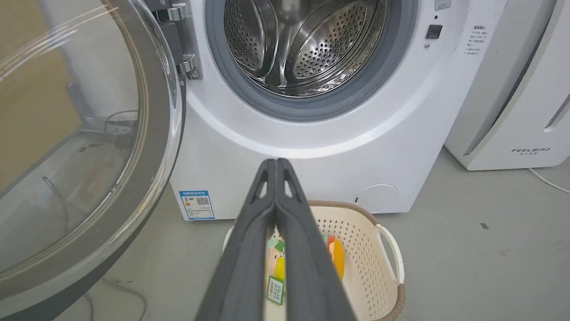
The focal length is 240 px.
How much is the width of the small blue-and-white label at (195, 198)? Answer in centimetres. 7.0 cm
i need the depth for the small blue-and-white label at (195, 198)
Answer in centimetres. 59.4 cm
